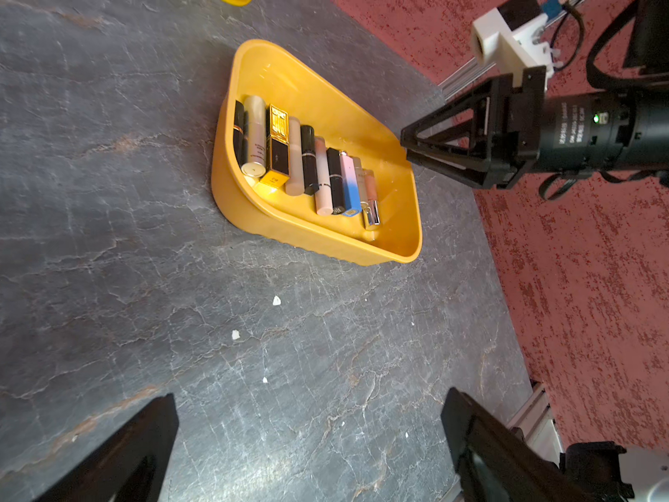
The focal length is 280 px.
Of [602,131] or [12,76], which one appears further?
[602,131]

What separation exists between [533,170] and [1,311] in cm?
37.8

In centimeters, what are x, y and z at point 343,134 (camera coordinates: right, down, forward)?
(1.0, -13.5, 35.4)

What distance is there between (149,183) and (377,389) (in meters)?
0.295

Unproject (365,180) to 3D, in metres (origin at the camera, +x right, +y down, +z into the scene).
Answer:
(0.039, -0.088, 0.383)

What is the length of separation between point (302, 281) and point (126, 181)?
0.170 m

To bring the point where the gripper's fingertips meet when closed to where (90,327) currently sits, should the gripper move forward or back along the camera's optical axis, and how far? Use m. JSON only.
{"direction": "forward", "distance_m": 0.068}

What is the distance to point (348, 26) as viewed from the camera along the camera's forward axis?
51.7cm

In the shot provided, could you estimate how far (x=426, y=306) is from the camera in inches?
17.32

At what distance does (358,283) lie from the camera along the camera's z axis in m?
0.349

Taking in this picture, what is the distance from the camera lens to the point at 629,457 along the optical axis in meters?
0.347

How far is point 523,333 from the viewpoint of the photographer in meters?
0.713

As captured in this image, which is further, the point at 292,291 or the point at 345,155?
the point at 345,155

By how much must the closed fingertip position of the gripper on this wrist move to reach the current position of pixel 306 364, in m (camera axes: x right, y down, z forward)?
(-0.019, 0.051, 0.170)

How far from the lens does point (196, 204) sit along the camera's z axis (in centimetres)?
23.1

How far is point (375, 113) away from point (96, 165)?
1.396ft

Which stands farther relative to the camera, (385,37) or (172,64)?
(385,37)

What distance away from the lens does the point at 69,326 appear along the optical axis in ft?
0.513

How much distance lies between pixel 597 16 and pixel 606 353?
644 millimetres

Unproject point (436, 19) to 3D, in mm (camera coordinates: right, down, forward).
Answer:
(218, -470, 629)

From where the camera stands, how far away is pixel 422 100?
0.663 metres

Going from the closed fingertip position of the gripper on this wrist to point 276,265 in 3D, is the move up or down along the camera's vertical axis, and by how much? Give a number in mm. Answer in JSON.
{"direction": "up", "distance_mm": 36}

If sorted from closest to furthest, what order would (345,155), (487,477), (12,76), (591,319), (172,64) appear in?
(487,477)
(12,76)
(172,64)
(345,155)
(591,319)

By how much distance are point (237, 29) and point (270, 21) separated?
0.070m

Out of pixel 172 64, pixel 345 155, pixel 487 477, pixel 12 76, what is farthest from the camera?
pixel 345 155

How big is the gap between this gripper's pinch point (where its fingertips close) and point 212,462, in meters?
0.152

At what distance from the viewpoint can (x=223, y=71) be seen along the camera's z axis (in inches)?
11.36
